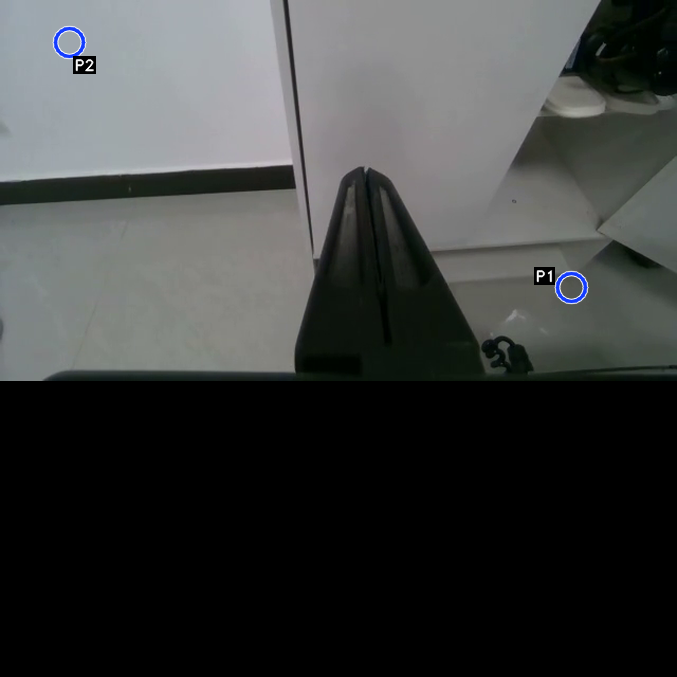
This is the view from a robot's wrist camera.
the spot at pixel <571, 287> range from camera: 695mm
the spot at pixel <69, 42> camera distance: 548mm
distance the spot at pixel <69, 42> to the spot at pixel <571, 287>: 1020mm
